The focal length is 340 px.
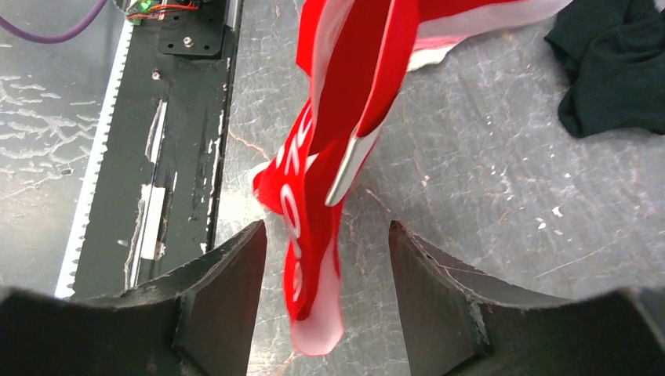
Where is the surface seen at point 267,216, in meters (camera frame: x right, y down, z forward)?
(-0.062, 0.027, 0.331)

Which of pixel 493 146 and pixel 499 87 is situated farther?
pixel 499 87

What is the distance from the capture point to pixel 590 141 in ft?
1.26

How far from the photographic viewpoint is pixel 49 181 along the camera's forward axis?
328 millimetres

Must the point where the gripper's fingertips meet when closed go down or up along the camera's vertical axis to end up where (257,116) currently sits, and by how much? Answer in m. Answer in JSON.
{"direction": "up", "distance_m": 0.096}

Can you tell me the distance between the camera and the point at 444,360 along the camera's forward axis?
7.8 centimetres

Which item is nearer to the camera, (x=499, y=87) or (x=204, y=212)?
(x=204, y=212)

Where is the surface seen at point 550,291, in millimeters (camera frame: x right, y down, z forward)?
(214, 99, 328)

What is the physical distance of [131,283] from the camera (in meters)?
0.30

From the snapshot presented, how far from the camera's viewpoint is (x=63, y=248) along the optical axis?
31.0 cm

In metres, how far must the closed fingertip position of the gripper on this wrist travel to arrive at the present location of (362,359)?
0.20

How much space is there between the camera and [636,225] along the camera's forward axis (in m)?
0.35

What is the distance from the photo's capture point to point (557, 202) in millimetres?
358

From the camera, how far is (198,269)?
90 millimetres

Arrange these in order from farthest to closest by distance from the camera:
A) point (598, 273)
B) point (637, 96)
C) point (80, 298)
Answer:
1. point (637, 96)
2. point (598, 273)
3. point (80, 298)

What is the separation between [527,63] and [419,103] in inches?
6.04

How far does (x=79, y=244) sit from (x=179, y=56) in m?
0.22

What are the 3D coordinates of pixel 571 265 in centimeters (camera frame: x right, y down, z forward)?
(24.1, 7.7, 33.7)

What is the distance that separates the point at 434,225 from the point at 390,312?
0.317 feet

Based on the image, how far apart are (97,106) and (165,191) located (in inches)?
4.91

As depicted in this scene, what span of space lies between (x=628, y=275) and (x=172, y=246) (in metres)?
0.45

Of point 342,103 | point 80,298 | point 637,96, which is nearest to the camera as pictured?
point 342,103

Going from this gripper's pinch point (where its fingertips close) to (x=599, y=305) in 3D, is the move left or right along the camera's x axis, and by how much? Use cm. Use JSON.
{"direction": "right", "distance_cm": 3.2}

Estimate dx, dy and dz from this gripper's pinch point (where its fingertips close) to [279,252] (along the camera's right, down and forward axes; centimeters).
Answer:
(-4.7, 4.4, 17.5)

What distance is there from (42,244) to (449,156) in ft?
1.34

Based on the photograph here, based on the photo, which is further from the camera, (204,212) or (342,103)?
(204,212)

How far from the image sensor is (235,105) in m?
0.37
